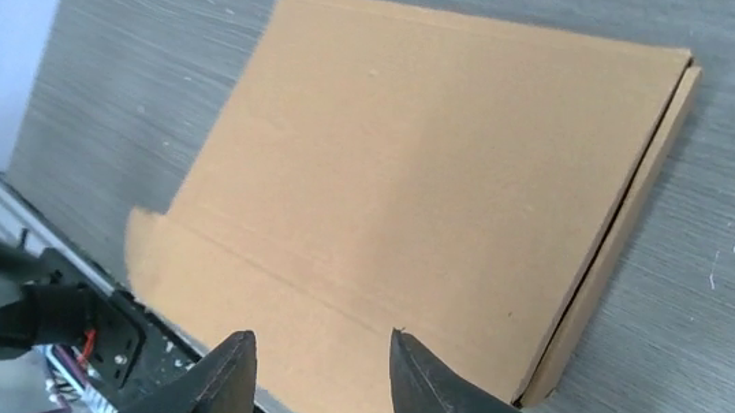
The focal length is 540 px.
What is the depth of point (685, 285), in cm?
29.1
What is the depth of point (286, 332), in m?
0.302
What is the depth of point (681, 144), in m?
0.295
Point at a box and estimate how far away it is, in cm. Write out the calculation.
Pixel: (429, 188)
Endpoints: (276, 396), (531, 27)
Size in pixels = √((531 - 276)² + (396 - 27)²) = 449 px
Real size ≈ 24.0 cm
Depth = focal length · real size / size in pixels = 540 · 24.0 / 449 = 28.9 cm
